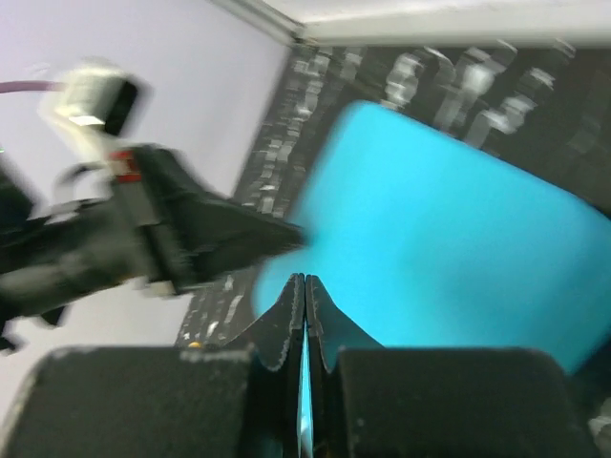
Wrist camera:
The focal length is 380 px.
depth from camera for the spot at pixel (477,304)
(Unit: centimeters) Answer in a sentence.
The estimated depth of the spot at pixel (477,304) from the camera is 15.6 cm.
depth from camera for the spot at pixel (496,304)
(Unit: centimeters) Answer in a sentence.
The estimated depth of the spot at pixel (496,304) from the camera is 14.9 cm.
depth from camera for the spot at pixel (406,294)
(Unit: centimeters) Answer in a sentence.
The estimated depth of the spot at pixel (406,294) from the camera is 18.6 cm.
depth from camera for the spot at pixel (553,15)
(Unit: centimeters) Answer in a sentence.
The estimated depth of the spot at pixel (553,15) from the camera is 22.9 cm.
depth from camera for the spot at pixel (509,309)
(Unit: centimeters) Answer in a sentence.
The estimated depth of the spot at pixel (509,309) from the camera is 14.5 cm.
depth from camera for the spot at pixel (579,219)
(Unit: centimeters) Answer in a sentence.
The estimated depth of the spot at pixel (579,219) from the camera is 13.2 cm.
the depth at the spot at pixel (311,279)? (Unit: centimeters) Answer in a sentence.
The distance from the camera to the spot at pixel (311,279) is 13.4 cm.
